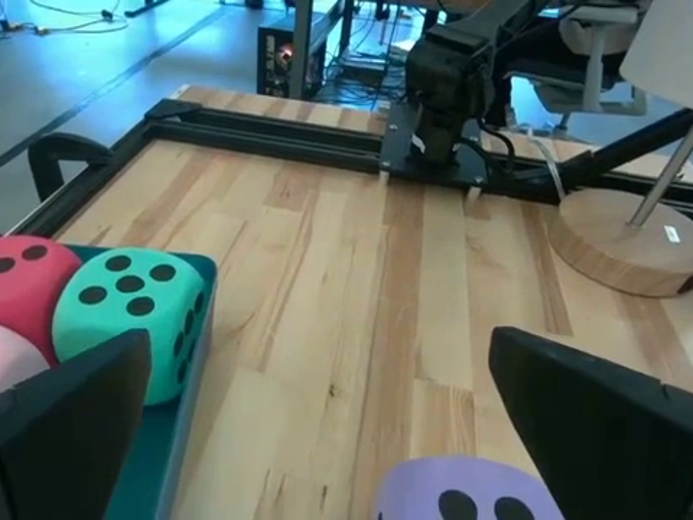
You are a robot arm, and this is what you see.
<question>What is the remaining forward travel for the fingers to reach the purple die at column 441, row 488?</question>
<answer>6.9 centimeters</answer>
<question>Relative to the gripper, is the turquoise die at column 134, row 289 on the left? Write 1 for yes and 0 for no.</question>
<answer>1</answer>
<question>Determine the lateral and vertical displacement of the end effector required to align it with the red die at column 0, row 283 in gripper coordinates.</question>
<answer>19.1 centimeters left; 5.7 centimeters down</answer>
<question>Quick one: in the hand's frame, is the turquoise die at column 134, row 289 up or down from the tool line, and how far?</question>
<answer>6.1 centimeters down</answer>
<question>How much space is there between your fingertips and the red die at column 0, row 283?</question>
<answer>26.5 centimeters</answer>
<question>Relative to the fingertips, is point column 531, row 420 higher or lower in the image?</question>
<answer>lower</answer>
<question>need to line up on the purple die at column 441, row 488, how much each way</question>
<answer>6.1 centimeters right; 11.4 centimeters down</answer>
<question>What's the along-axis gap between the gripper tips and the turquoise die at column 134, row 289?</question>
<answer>17.7 centimeters</answer>
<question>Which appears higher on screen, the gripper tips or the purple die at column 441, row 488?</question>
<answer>the gripper tips</answer>
